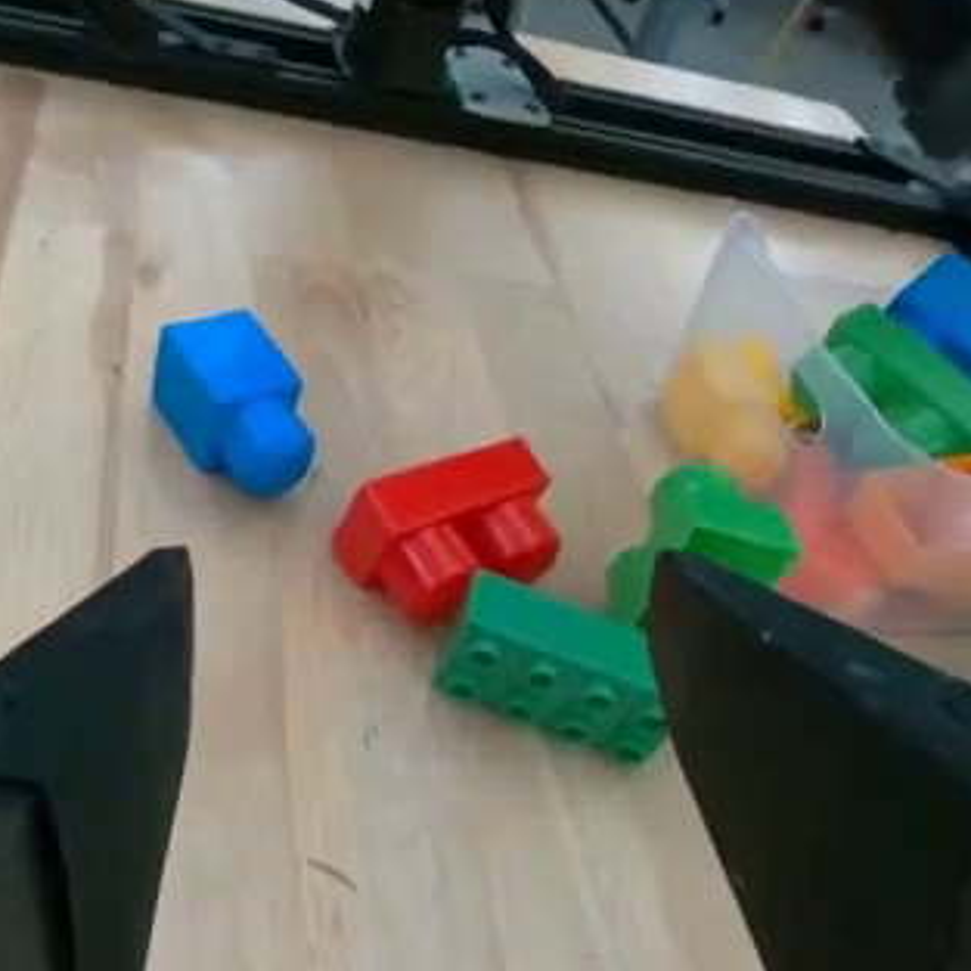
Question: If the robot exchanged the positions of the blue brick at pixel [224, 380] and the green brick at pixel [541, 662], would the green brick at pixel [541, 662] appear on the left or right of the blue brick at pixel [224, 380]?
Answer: left

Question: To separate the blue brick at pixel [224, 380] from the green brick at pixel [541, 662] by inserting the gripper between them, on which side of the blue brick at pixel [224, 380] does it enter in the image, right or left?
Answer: right

